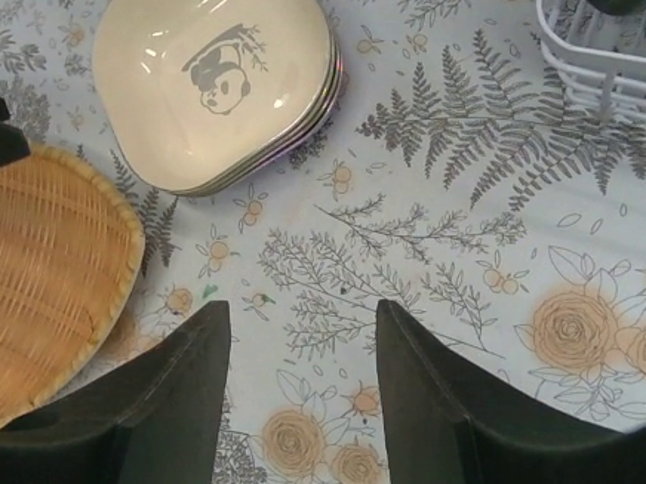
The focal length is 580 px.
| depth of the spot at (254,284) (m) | 0.37 |
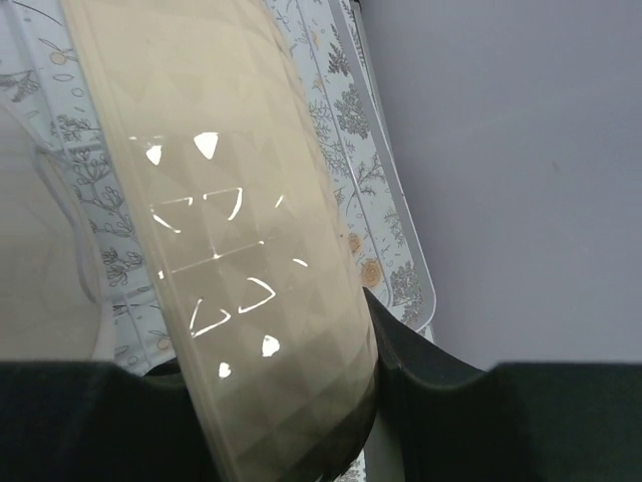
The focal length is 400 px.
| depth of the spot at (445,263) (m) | 0.48 |
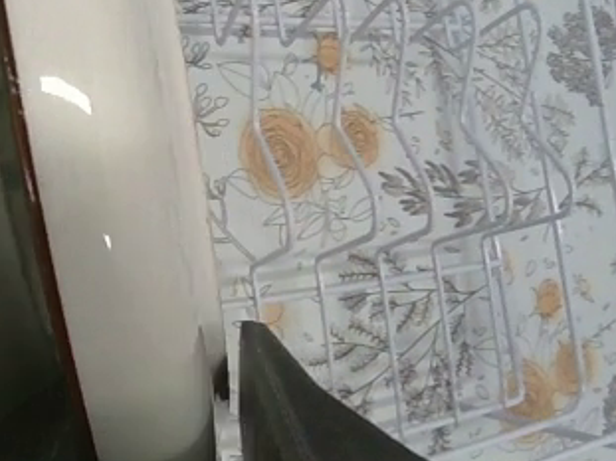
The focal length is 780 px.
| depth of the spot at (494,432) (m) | 0.39 |
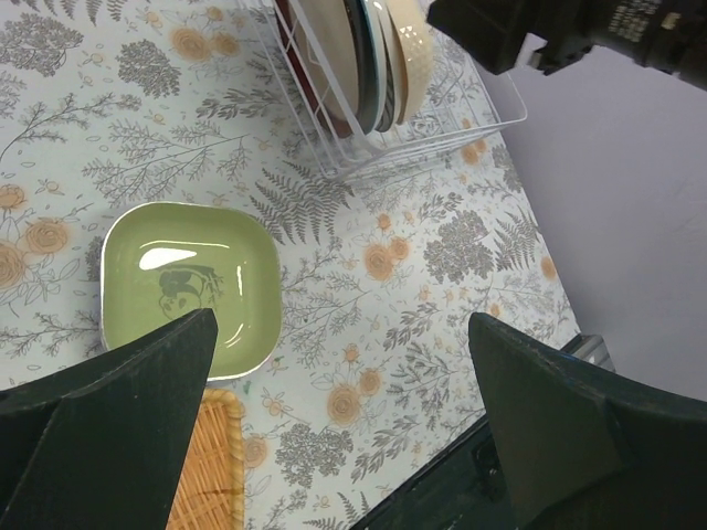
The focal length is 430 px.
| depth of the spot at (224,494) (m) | 0.34 |
